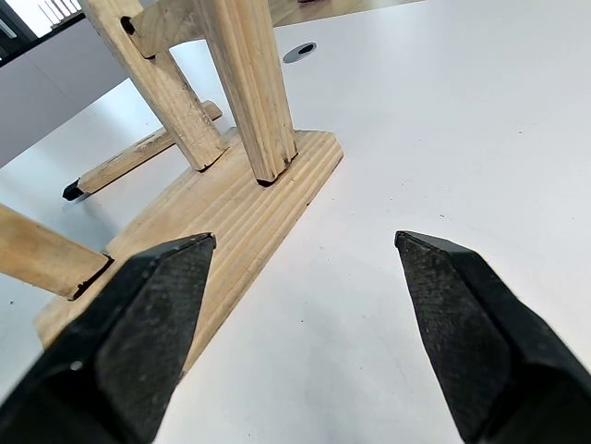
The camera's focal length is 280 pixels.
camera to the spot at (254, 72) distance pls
Looks like 16.7 centimeters.
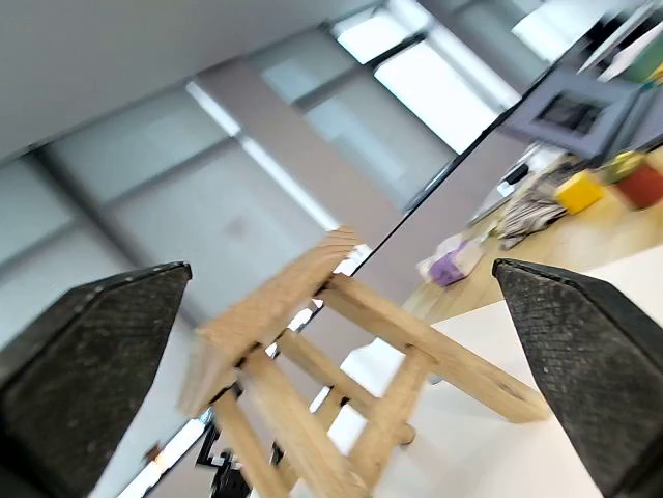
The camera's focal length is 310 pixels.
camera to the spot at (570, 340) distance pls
Looks like 6.8 centimeters.
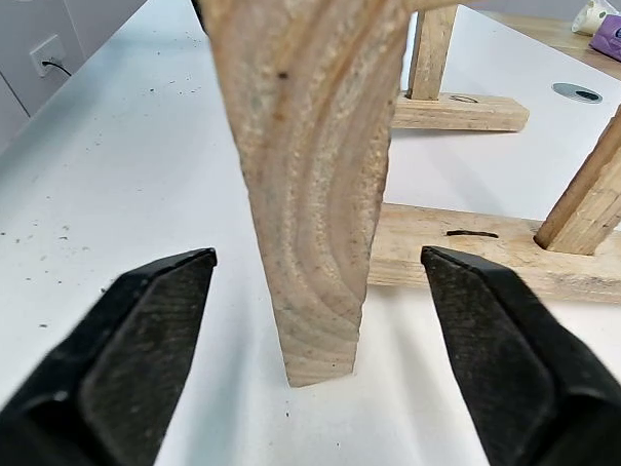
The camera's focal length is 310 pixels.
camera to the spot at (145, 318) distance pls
Looks like 6.3 centimeters.
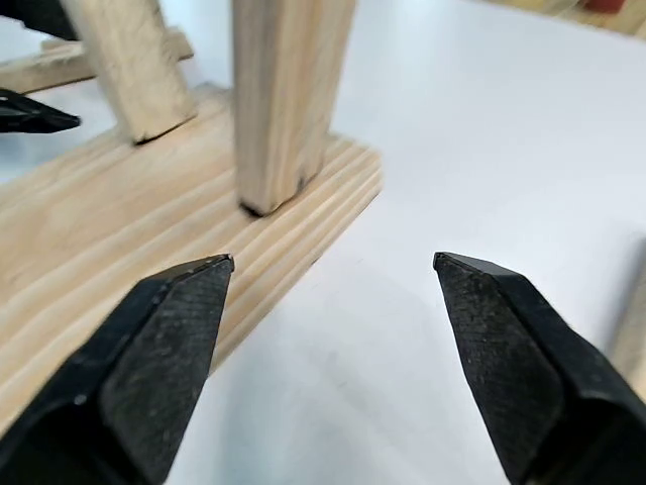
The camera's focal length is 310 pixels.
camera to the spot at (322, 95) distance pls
Looks like 11.9 centimeters.
